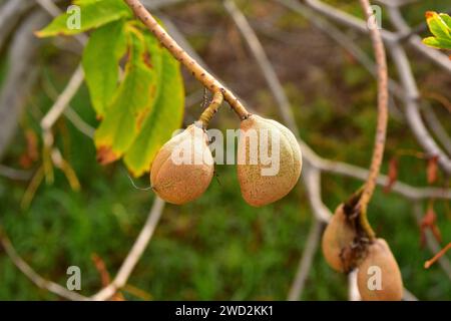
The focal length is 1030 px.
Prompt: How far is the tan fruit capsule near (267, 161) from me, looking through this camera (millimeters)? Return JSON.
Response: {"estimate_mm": 654}

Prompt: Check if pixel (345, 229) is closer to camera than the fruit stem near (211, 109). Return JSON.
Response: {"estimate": false}

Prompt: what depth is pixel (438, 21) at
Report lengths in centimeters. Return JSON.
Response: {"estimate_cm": 73.3}

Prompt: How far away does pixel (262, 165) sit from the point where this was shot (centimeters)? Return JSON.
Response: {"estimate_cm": 65.3}

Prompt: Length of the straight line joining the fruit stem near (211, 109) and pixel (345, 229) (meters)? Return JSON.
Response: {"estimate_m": 0.201}

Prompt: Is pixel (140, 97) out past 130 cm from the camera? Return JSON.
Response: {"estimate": false}

